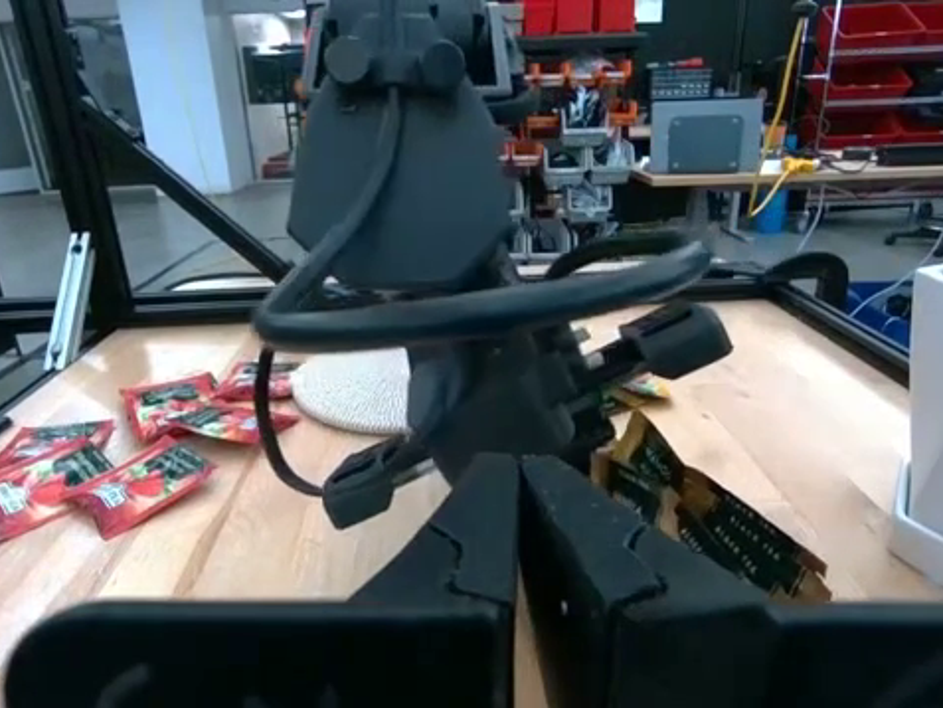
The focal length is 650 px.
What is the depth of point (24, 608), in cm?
31.4
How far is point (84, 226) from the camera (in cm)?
65.1
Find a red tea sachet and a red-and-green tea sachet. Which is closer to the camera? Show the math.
Red tea sachet: pixel (165, 473), depth: about 40.8 cm
Red-and-green tea sachet: pixel (222, 422), depth: about 46.7 cm
Compare the depths: 40.8 < 46.7
Closer: red tea sachet
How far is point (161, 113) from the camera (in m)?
4.491
